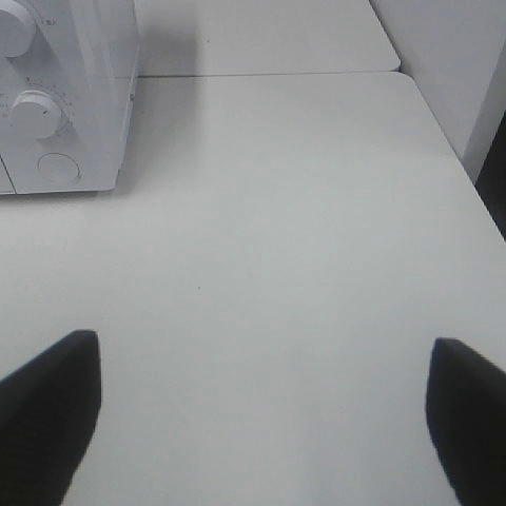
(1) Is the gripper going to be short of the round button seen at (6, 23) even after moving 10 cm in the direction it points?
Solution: Yes
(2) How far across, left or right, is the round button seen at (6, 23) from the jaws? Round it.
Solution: 18 cm to the left to line up with the round button seen at (6, 23).
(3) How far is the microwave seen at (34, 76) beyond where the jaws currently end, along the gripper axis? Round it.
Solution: 34 cm forward.
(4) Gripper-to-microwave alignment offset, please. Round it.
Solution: Roughly 18 cm to the left and 4 cm up.
